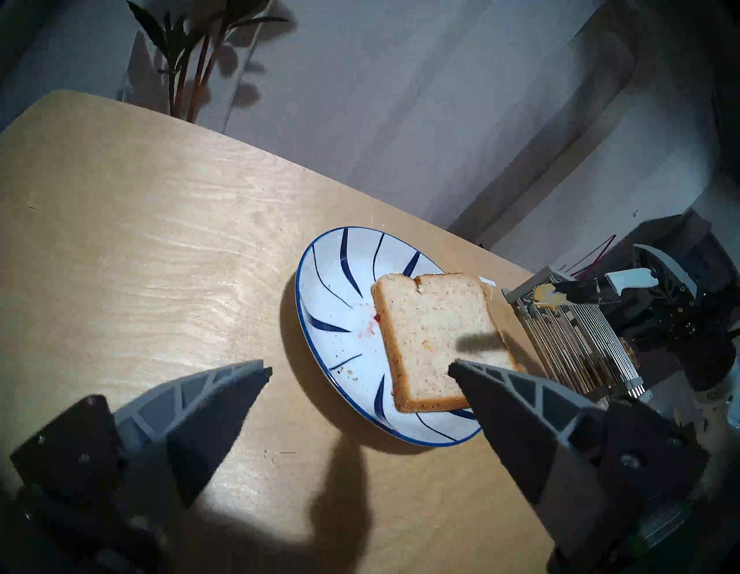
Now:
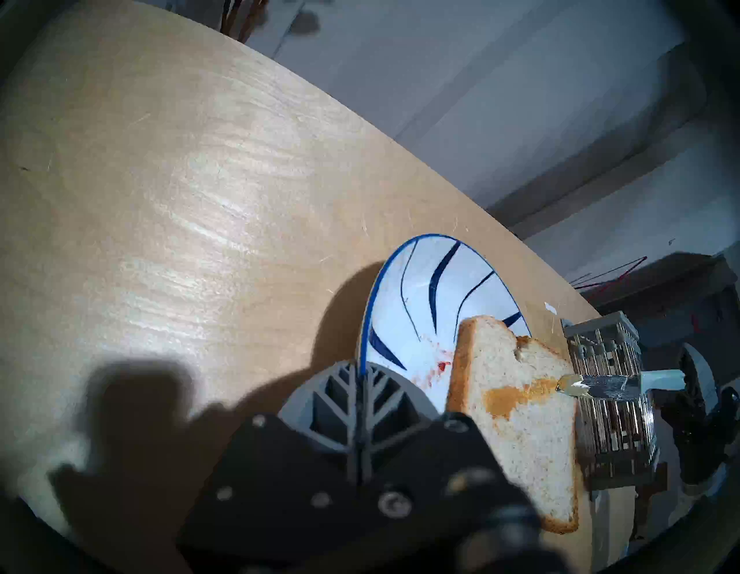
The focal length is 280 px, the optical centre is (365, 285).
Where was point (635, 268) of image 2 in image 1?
[607, 249]
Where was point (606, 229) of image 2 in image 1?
[564, 220]
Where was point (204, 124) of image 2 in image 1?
[150, 173]
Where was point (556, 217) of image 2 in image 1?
[514, 221]
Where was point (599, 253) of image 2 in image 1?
[566, 243]
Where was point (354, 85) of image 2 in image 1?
[300, 143]
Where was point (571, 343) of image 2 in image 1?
[517, 308]
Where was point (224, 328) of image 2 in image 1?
[166, 290]
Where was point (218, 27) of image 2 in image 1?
[166, 109]
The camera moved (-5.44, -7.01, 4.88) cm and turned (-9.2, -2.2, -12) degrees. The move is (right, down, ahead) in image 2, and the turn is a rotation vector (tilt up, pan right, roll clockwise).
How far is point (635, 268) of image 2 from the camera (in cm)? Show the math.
Match in image 1: (607, 249)
Lens distortion: too large to triangulate
Depth by eye ≈ 274.3 cm
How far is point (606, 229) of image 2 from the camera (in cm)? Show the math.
Match in image 1: (564, 220)
Lens distortion: too large to triangulate
Depth by eye ≈ 194.1 cm
